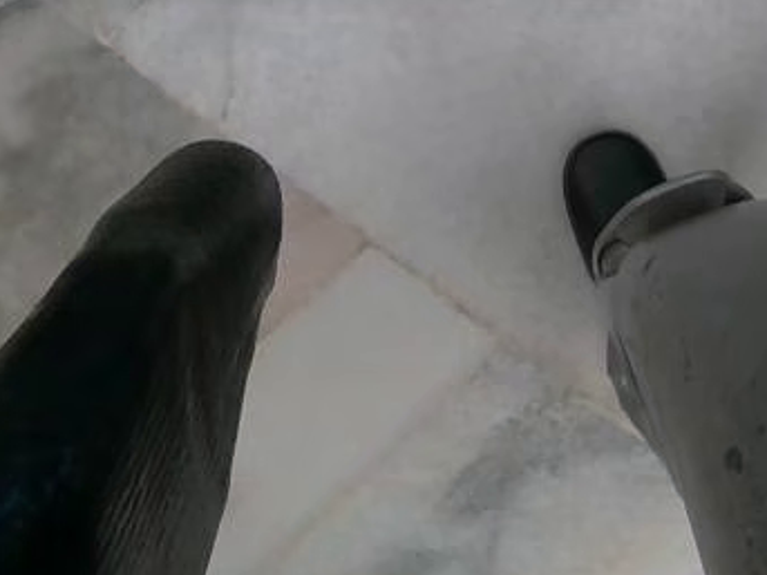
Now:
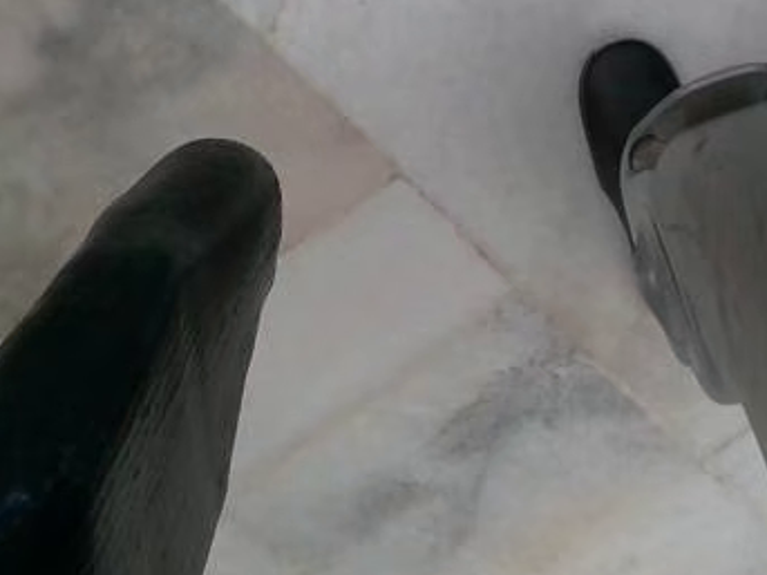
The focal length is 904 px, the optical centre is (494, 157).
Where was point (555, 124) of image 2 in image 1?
[515, 170]
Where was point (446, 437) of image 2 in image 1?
[452, 499]
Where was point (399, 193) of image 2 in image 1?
[370, 261]
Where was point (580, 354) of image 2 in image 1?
[574, 396]
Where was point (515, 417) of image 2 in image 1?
[519, 469]
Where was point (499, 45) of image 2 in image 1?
[449, 101]
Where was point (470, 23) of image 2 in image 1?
[417, 83]
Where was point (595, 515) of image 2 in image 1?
[615, 558]
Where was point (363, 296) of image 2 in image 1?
[349, 368]
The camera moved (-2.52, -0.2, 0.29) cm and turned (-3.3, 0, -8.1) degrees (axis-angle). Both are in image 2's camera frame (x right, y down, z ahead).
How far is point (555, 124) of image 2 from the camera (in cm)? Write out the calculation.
In image 1: (515, 170)
Lens distortion: small
With the camera's turn undone = (515, 170) rotated by (3.3, 0, 8.1) degrees = (517, 121)
Disparity in x = 517 − 555 = -38 px
Pixels from centre = 517 − 494 = 23 px
Depth = (focal length × move right − pixels from centre × move ahead) ÷ disparity = (904 × (-2.52) − 23 × 0.29) ÷ (-38) = (-2278.08 − 6.67) ÷ (-38) = -2284.75 ÷ (-38) = 60.1 cm
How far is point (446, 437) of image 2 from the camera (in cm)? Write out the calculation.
In image 1: (452, 499)
Lens distortion: small
With the camera's turn undone = (452, 499) rotated by (3.3, 0, 8.1) degrees = (410, 432)
Disparity in x = 410 − 446 = -36 px
Pixels from centre = 410 − 494 = -84 px
Depth = (focal length × move right − pixels from centre × move ahead) ÷ disparity = (904 × (-2.52) − (-84) × 0.29) ÷ (-36) = (-2278.08 − (-24.36)) ÷ (-36) = -2253.72 ÷ (-36) = 62.6 cm
